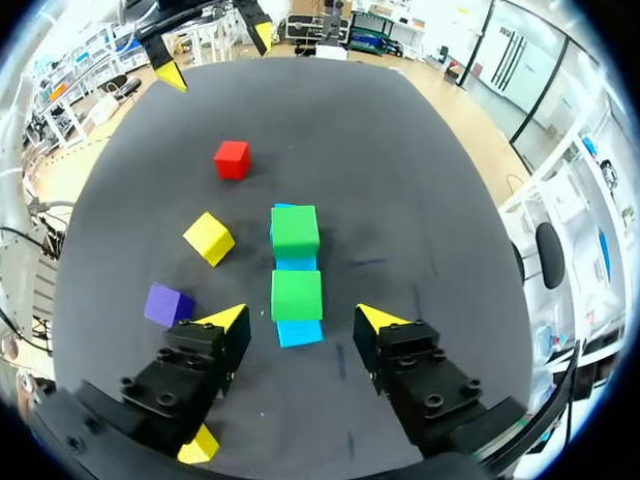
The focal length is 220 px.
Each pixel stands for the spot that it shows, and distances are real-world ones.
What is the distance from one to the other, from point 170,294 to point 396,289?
19.6cm

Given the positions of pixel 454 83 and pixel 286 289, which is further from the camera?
pixel 454 83

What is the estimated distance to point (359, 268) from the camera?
19.9 centimetres

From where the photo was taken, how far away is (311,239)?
0.459 ft

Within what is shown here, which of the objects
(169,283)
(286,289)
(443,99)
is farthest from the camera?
(443,99)

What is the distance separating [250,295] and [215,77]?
1.509 feet

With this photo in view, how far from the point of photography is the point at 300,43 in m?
2.29

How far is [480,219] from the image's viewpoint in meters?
0.25

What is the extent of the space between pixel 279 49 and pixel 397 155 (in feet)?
11.09

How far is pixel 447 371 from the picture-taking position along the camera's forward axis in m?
0.06

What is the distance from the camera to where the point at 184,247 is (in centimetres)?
18.4

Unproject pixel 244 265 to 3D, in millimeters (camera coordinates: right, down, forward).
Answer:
(-67, 23, 186)

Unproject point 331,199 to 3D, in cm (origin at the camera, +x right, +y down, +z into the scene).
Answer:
(1.2, -4.3, 22.7)

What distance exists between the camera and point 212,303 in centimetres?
16.7

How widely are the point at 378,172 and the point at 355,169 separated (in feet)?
0.10

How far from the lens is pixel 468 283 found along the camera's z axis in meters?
0.21

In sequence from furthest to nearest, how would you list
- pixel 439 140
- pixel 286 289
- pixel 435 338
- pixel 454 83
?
pixel 454 83 > pixel 439 140 > pixel 286 289 > pixel 435 338

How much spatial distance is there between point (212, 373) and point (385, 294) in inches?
6.40

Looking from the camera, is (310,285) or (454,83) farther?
(454,83)

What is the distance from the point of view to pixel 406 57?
2644mm

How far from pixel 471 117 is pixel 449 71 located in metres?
1.41

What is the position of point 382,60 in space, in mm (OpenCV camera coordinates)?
(986, -2692, 2380)
